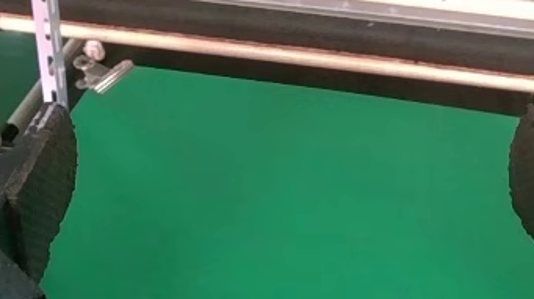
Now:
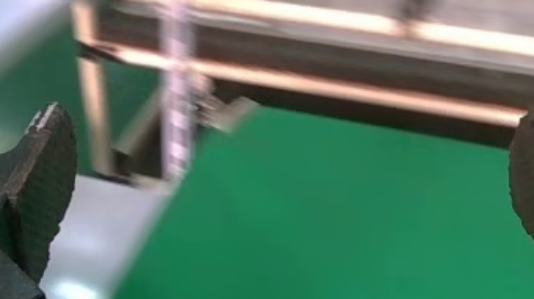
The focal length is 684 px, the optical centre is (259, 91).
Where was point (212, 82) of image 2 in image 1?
[101, 46]
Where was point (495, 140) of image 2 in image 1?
[375, 89]
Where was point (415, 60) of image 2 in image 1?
[297, 14]
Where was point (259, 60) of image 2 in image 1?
[143, 22]
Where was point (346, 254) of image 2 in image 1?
[219, 204]
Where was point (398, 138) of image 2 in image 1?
[274, 91]
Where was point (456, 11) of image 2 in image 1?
out of view
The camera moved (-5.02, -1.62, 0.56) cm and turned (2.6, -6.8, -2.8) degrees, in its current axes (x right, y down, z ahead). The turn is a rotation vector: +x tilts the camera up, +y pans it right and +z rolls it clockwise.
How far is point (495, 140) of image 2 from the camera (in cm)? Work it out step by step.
In image 1: (375, 89)
Lens distortion: small
Without the rotation = (375, 89) rotated by (-2.6, 6.8, 2.8) degrees = (460, 128)
Disparity in x = 460 - 495 = -35 px
Pixels from centre = 460 - 259 = 201 px
Depth = (focal length × move right - pixels from centre × move ahead) / disparity = (684 × (-5.02) - 201 × 0.56) / (-35) = (-3433.68 - 112.56) / (-35) = -3546.24 / (-35) = 101.3 cm
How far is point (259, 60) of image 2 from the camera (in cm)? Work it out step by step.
In image 1: (143, 22)
Lens distortion: small
Without the rotation = (143, 22) rotated by (-2.6, 6.8, 2.8) degrees = (228, 50)
Disparity in x = 228 - 259 = -31 px
Pixels from centre = 228 - 259 = -31 px
Depth = (focal length × move right - pixels from centre × move ahead) / disparity = (684 × (-5.02) - (-31) × 0.56) / (-31) = (-3433.68 - (-17.36)) / (-31) = -3416.32 / (-31) = 110.2 cm
